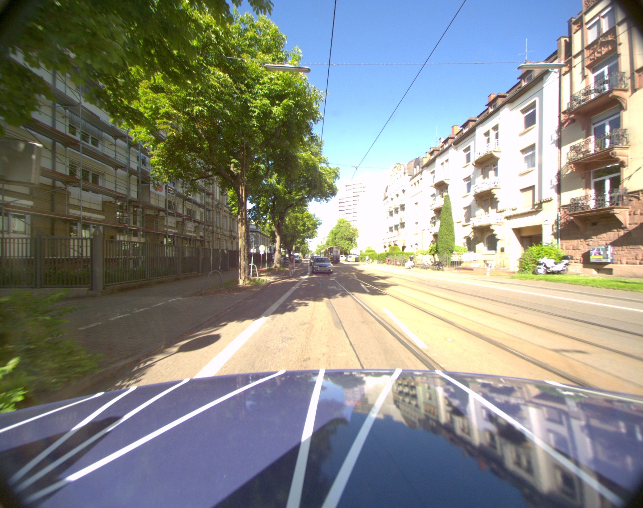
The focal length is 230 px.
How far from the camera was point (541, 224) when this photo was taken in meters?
17.9

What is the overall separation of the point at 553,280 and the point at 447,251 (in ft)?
31.1

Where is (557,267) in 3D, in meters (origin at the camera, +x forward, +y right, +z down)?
(15.61, 16.19, 0.78)

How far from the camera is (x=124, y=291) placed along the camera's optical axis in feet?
29.3

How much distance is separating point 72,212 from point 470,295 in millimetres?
20737

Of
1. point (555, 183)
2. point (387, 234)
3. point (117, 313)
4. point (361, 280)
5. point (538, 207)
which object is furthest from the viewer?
point (387, 234)

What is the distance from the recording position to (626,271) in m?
13.3

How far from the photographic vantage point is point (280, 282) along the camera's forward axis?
14.5 m

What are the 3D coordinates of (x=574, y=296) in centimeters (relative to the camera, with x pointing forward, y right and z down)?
(980, 1091, 174)

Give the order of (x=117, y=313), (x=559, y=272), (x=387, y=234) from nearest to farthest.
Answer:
(x=117, y=313) < (x=559, y=272) < (x=387, y=234)

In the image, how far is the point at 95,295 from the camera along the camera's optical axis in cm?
781

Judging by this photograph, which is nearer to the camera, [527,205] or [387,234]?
[527,205]

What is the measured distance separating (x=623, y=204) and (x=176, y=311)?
23.6 metres

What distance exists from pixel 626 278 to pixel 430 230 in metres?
22.6

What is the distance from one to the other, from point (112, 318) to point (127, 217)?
13.7 metres

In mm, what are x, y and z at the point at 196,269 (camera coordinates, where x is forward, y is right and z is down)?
(15142, -8453, 848)

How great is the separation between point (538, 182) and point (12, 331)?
2740cm

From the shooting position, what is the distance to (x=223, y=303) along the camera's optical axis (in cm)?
809

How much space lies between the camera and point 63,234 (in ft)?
40.0

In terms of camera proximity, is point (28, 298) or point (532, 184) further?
point (532, 184)

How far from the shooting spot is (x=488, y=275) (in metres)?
16.5

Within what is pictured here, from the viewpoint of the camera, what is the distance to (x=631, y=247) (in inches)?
516

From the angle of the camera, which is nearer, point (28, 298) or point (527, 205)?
point (28, 298)
